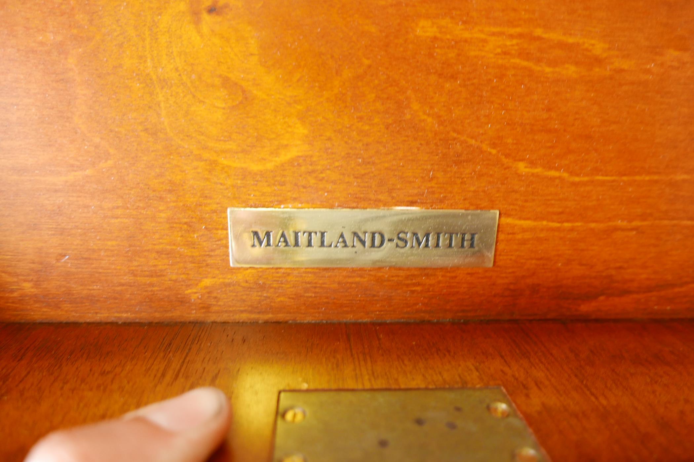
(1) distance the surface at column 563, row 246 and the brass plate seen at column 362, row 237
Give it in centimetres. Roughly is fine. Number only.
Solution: 4
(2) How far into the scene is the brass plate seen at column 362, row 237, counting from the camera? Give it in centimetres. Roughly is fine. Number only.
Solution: 11
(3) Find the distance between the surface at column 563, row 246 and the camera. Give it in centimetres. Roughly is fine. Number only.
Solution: 11
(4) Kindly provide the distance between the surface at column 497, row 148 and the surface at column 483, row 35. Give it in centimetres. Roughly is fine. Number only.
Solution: 2
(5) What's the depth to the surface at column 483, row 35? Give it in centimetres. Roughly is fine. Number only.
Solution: 10
